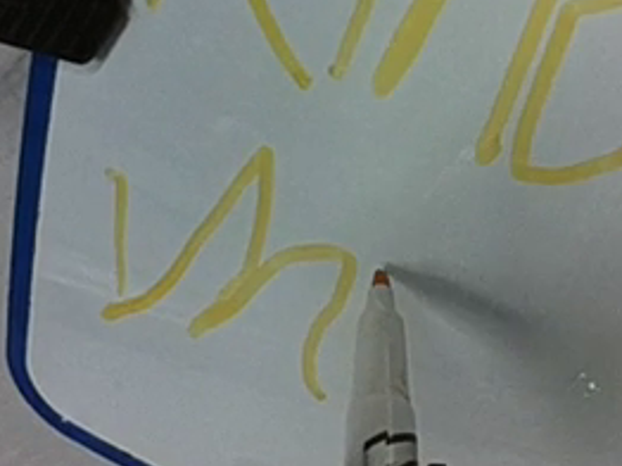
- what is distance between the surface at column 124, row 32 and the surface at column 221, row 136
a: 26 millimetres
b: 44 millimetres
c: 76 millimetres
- a
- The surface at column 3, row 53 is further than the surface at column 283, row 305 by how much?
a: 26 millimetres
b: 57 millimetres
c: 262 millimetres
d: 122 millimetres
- d
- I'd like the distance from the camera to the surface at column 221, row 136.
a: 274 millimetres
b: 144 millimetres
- b
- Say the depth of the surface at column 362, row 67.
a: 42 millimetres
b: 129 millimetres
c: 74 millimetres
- b
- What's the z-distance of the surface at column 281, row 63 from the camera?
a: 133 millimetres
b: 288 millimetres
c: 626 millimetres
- a
